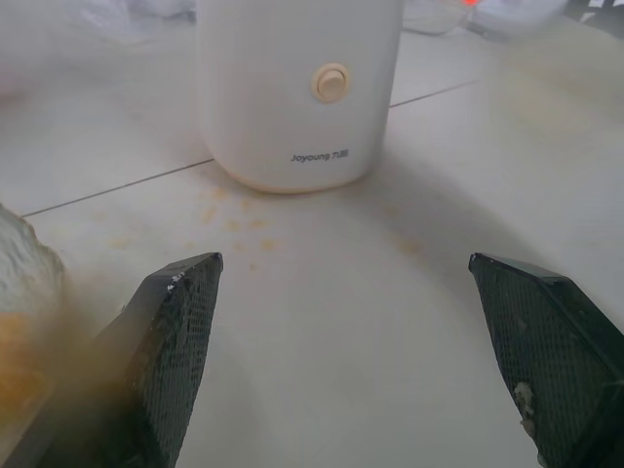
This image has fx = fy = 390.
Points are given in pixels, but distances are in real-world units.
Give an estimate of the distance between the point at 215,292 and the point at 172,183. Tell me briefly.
Roughly 16.7 centimetres in a straight line.
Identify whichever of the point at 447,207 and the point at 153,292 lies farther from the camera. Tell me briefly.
The point at 447,207 lies farther out.
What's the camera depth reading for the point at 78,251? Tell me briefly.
Approximately 20.0 centimetres.
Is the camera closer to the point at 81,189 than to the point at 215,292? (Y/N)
N.
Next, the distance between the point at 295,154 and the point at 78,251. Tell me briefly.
Looks like 12.8 centimetres.
